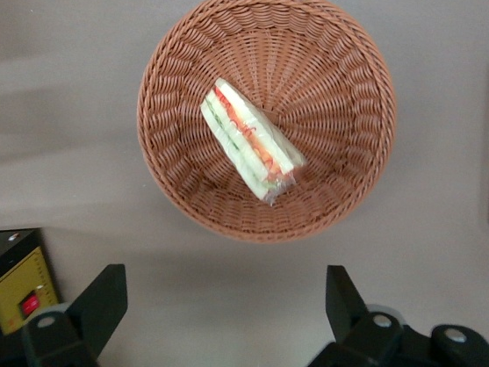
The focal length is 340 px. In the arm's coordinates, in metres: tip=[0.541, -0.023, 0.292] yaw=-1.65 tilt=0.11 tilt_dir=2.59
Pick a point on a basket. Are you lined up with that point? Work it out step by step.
Basket: at (340, 60)
Where the gripper would land: (250, 165)
Error right in the image ≈ 0.101 m
Error up in the image ≈ 0.101 m
Image right, in the arm's axes = (cos(yaw), sin(yaw)) = (cos(-1.65), sin(-1.65)) = (-0.079, -0.997)
Image up, in the arm's axes = (-sin(yaw), cos(yaw)) = (0.997, -0.079)
Move = error right * image right + error up * image up = 0.101 * (-0.079, -0.997) + 0.101 * (0.997, -0.079) = (0.093, -0.109) m
Goal = tip + move = (0.541, -0.023) + (0.093, -0.109) = (0.634, -0.132) m
Distance to move = sqrt(0.093^2 + (-0.109)^2) = 0.143 m
Lined up (within 0.02 m)? 0.143 >= 0.02, so no
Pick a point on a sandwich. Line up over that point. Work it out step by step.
Sandwich: at (249, 140)
Where the gripper would land: (250, 165)
Error right in the image ≈ -0.001 m
Error up in the image ≈ 0.023 m
Image right, in the arm's axes = (cos(yaw), sin(yaw)) = (cos(-1.65), sin(-1.65)) = (-0.079, -0.997)
Image up, in the arm's axes = (-sin(yaw), cos(yaw)) = (0.997, -0.079)
Move = error right * image right + error up * image up = -0.001 * (-0.079, -0.997) + 0.023 * (0.997, -0.079) = (0.023, -0.001) m
Goal = tip + move = (0.541, -0.023) + (0.023, -0.001) = (0.564, -0.024) m
Distance to move = sqrt(0.023^2 + (-0.001)^2) = 0.023 m
Lined up before moving (within 0.02 m)? 0.023 >= 0.02, so no
